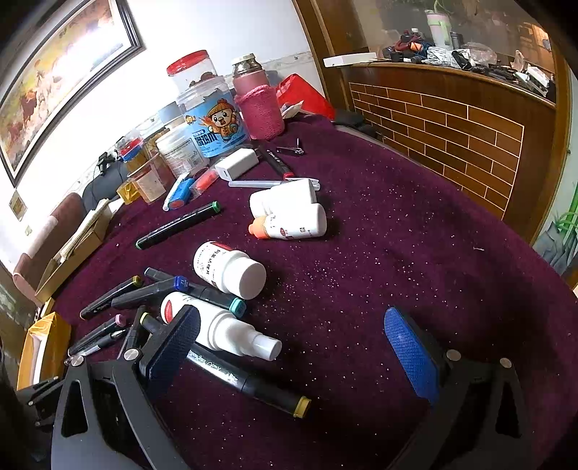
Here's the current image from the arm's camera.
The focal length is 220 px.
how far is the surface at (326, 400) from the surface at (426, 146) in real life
approx. 927 mm
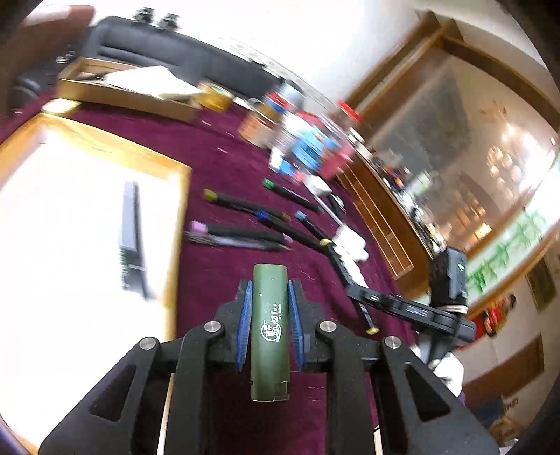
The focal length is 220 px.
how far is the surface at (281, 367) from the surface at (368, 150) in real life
approx. 1759 mm
